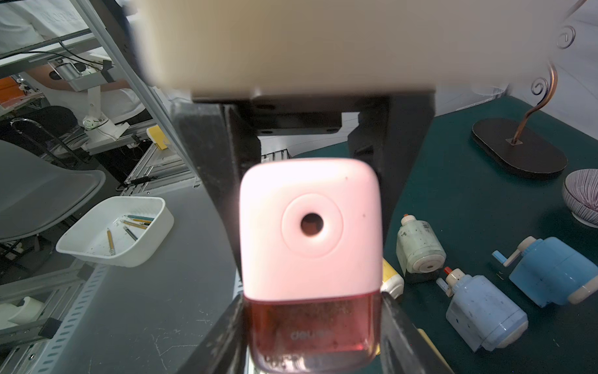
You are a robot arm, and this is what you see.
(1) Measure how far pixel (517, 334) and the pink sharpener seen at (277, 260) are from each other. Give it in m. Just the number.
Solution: 0.349
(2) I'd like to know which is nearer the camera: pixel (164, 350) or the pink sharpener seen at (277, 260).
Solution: pink sharpener seen at (277, 260)
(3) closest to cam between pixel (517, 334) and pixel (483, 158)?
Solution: pixel (517, 334)
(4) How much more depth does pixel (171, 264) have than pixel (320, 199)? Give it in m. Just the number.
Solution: 0.452
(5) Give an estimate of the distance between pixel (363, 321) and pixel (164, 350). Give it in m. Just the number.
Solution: 0.460
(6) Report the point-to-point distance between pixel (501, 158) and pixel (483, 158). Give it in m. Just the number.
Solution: 0.039
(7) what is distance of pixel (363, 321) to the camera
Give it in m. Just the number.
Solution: 0.081
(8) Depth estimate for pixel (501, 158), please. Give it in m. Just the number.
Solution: 0.497
